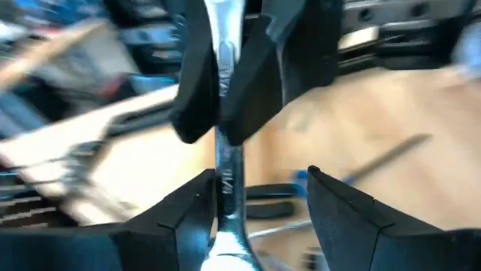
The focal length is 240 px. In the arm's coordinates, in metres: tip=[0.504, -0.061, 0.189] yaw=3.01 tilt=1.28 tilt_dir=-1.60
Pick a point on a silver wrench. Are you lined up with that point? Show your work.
Silver wrench: at (231, 253)
Where the gripper would land if lowered straight down: (264, 179)
Offset right in the image ≈ -0.016 m
Offset up in the image ≈ -0.028 m
Image right, in the arm's axes = (cos(yaw), sin(yaw)) = (cos(3.01), sin(3.01)) = (-0.991, 0.131)
Image up, in the arm's axes = (-sin(yaw), cos(yaw)) = (-0.131, -0.991)
Move = offset right × image right + offset up × image up = -0.016 × (-0.991, 0.131) + (-0.028) × (-0.131, -0.991) = (0.020, 0.026) m
Target = tip + move = (0.504, -0.061) + (0.020, 0.026) = (0.524, -0.035) m
Distance to move = √(0.020² + 0.026²) = 0.033 m
Lined up (within 0.02 m)? 0.033 ≥ 0.02, so no
